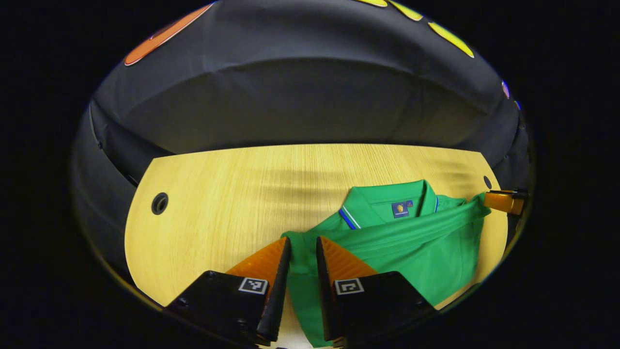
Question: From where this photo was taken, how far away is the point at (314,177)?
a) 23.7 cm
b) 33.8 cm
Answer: a

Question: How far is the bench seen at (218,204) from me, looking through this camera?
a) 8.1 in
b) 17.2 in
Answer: a

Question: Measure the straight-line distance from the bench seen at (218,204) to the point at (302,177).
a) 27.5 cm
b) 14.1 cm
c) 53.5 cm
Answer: b

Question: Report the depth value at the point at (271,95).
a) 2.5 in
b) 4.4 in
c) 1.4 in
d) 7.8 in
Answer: d

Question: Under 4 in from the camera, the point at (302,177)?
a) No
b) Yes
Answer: a

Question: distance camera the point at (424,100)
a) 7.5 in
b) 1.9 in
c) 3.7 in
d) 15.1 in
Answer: a

